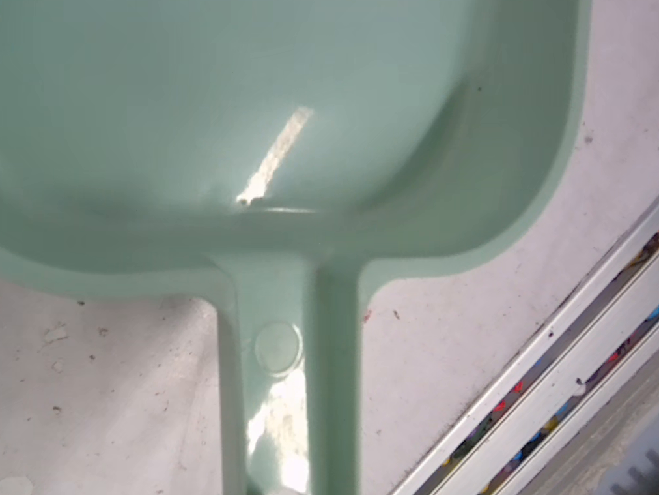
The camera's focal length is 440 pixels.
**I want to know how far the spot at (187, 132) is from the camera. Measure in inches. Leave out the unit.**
4.1

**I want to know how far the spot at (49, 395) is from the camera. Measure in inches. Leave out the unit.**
4.6

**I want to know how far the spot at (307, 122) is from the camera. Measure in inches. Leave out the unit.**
4.5

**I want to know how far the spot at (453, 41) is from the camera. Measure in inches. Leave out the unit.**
4.9

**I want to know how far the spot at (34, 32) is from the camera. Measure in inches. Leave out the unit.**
3.4

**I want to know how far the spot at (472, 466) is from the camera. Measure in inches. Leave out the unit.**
8.0

